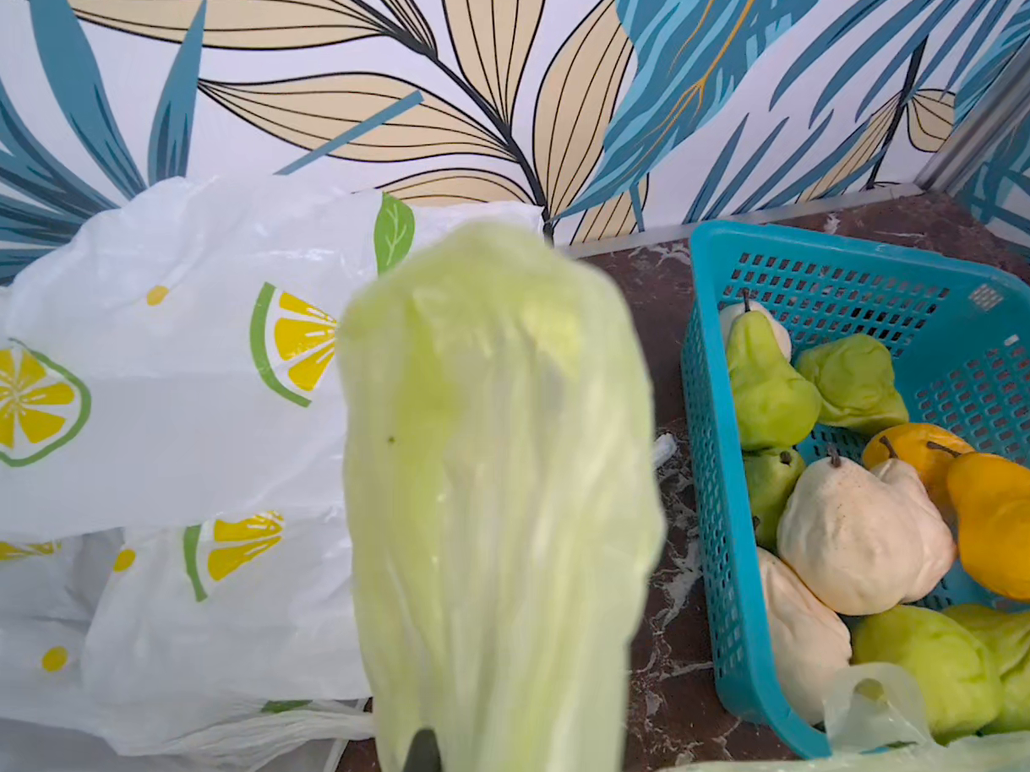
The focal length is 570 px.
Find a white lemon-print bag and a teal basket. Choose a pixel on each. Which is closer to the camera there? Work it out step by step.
White lemon-print bag: at (141, 382), depth ≈ 29.3 cm
Teal basket: at (969, 333), depth ≈ 45.4 cm
Compare the depths: 29.3 < 45.4
Closer to the camera: white lemon-print bag
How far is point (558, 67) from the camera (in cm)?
45.3
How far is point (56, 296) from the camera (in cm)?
28.0
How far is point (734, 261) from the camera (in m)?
0.449
